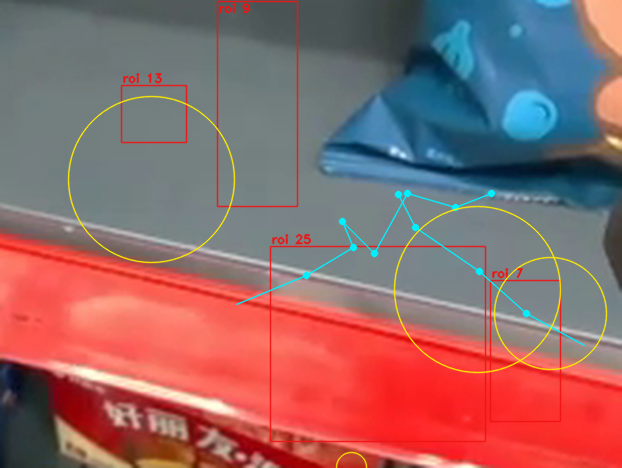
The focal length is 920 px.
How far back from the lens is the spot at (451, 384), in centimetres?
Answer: 26.7
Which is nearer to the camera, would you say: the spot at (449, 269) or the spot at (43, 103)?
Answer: spot at (449, 269)
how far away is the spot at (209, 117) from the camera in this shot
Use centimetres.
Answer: 32.4
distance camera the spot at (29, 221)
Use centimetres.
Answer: 28.4
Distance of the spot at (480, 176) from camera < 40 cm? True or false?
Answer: true
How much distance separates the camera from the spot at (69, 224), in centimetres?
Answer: 28.2
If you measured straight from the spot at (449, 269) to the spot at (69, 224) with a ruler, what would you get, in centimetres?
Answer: 11.6
